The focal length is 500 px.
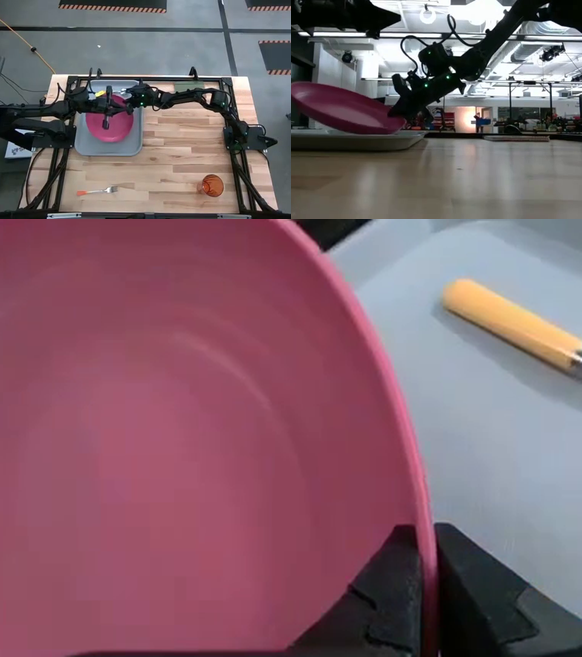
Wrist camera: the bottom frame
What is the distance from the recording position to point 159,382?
0.536 ft

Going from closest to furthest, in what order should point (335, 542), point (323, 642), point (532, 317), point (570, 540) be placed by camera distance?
point (323, 642) < point (335, 542) < point (570, 540) < point (532, 317)

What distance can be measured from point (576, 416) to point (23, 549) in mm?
195

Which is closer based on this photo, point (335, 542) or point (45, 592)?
point (335, 542)

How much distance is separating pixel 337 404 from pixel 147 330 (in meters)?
0.07

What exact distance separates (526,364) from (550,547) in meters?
0.08

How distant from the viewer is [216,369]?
15.4cm

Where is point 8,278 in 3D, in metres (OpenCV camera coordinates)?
(-0.091, -0.052, 0.182)

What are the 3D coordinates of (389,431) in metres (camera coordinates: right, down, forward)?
(0.022, -0.002, 0.110)

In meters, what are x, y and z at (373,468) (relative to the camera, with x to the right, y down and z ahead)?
(0.020, 0.007, 0.115)

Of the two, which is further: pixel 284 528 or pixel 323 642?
pixel 284 528

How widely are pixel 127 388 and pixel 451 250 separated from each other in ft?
0.65

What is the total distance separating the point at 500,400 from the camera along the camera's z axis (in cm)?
19.3

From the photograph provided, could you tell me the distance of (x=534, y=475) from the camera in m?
0.17

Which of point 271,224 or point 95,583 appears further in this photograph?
point 95,583

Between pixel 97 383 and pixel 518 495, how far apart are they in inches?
5.78

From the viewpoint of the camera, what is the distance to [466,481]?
0.18m

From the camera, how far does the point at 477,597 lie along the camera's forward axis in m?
0.07

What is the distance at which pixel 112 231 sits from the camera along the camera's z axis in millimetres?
163

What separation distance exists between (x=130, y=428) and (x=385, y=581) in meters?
0.11

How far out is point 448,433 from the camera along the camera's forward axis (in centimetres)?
19.7

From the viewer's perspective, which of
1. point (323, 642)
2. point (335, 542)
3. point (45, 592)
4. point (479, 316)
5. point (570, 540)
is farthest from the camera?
point (479, 316)

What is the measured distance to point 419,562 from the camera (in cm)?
8.1
